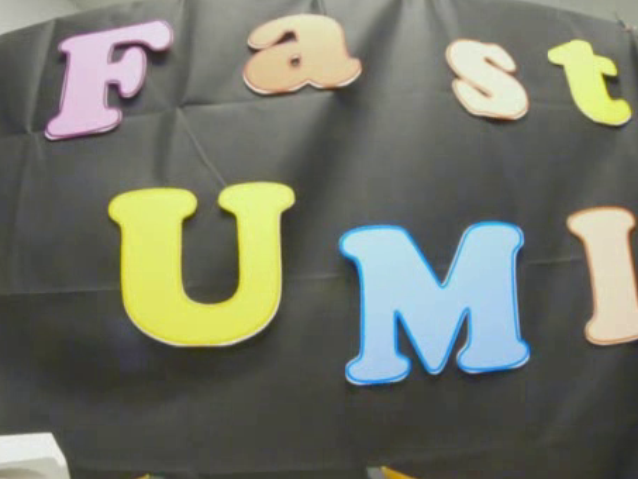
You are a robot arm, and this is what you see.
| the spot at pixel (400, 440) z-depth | 72.4 cm |
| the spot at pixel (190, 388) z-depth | 73.6 cm |
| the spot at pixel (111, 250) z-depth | 79.7 cm |
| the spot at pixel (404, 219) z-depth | 82.7 cm |
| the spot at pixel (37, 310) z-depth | 74.4 cm |
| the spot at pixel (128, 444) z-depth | 69.5 cm |
